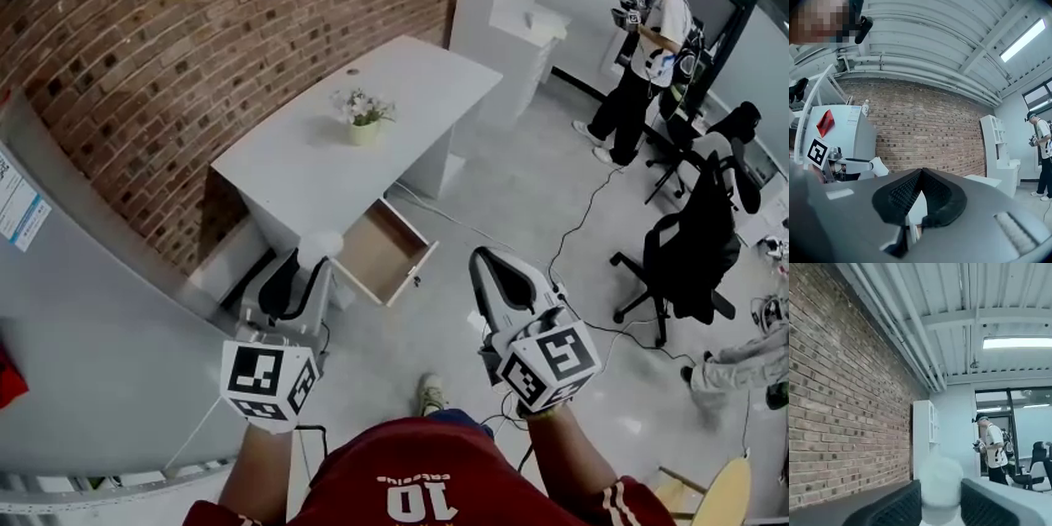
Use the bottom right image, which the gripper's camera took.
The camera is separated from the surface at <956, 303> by 163 centimetres.
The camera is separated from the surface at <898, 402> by 185 centimetres.
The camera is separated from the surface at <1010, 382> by 302 centimetres.
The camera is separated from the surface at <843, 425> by 94 centimetres.
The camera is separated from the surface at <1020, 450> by 263 centimetres.
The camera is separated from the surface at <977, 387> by 330 centimetres.
